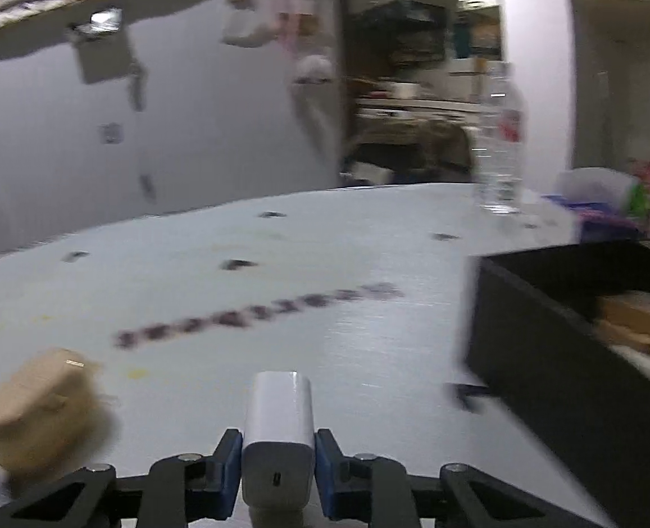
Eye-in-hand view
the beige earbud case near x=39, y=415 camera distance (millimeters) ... 151
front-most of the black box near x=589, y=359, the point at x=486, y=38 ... black box near x=589, y=359
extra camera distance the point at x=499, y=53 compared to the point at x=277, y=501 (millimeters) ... 1721
